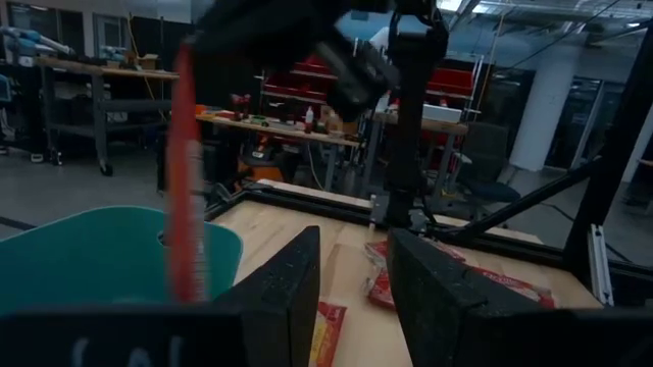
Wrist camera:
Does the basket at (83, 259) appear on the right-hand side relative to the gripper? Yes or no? No.
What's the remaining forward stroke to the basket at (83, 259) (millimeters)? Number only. 209
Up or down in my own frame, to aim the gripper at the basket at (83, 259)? down
